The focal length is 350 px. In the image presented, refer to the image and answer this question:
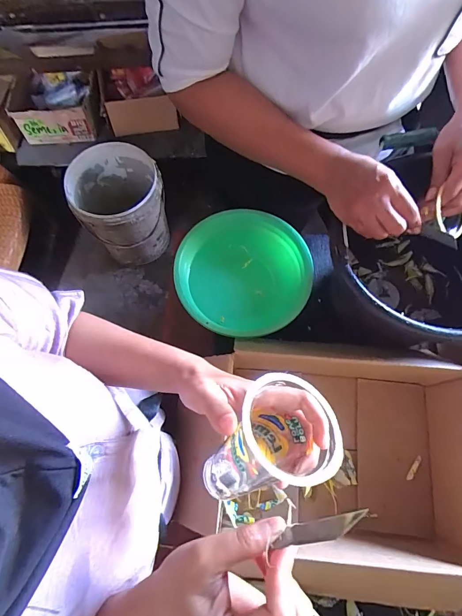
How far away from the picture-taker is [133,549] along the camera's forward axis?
318mm

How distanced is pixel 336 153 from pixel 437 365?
323 millimetres

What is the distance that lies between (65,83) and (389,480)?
1.50 metres

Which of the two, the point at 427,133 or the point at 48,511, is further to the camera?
the point at 427,133

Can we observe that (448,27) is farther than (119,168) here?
No

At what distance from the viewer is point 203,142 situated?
1253 millimetres

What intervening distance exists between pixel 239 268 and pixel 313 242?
0.17m

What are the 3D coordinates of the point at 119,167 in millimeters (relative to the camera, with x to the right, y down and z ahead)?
(-404, -510, 1269)

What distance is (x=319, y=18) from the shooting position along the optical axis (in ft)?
1.16

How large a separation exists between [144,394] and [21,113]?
45.84 inches

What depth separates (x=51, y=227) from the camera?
1515 millimetres

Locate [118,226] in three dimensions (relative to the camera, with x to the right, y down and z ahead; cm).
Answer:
(-36.7, -26.7, 113.9)

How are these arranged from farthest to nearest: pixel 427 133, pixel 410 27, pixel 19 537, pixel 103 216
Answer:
pixel 103 216, pixel 427 133, pixel 410 27, pixel 19 537

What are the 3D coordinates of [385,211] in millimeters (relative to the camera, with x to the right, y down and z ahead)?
(180, -112, 408)

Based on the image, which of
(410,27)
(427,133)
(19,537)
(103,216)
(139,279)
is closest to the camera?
(19,537)

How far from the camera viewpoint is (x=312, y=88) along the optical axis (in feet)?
1.40

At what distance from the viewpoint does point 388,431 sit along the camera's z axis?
581 mm

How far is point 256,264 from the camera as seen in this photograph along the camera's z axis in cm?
64.7

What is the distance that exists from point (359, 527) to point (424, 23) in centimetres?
64.8

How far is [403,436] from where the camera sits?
0.58 meters

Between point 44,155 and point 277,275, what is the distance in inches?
42.83

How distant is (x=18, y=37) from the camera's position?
161.3 cm
